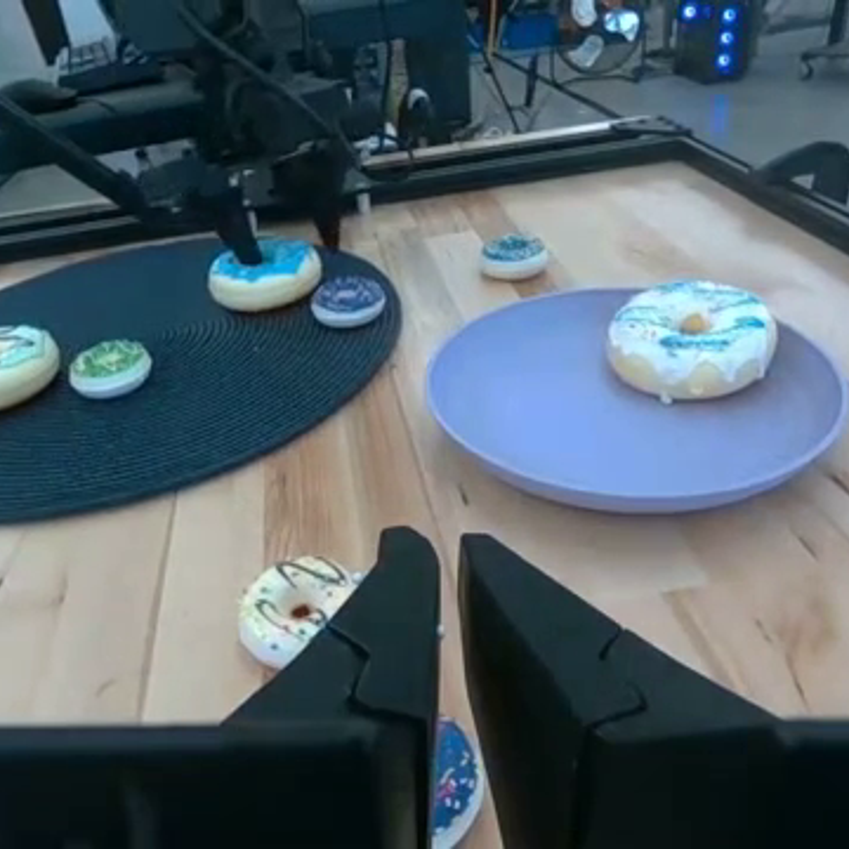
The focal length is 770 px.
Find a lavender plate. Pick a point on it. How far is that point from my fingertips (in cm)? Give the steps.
Where the fingertips would meet: pixel (446, 564), depth ≈ 10.9 cm
Lavender plate: pixel (583, 439), depth ≈ 37.0 cm
Ahead = object depth - fingertip depth = 37.0 - 10.9 = 26.1 cm
Right of the fingertips ≈ 9.1 cm
Down from the fingertips ≈ -1.5 cm
Distance = sqrt(ahead^2 + right^2 + down^2) = sqrt(26.1^2 + 9.1^2 + (-1.5)^2) = 27.7 cm
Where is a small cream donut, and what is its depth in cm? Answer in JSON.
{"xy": [692, 333], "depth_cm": 38.4}
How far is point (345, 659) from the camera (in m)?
0.07
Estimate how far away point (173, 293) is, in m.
0.59
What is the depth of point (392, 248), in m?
0.63
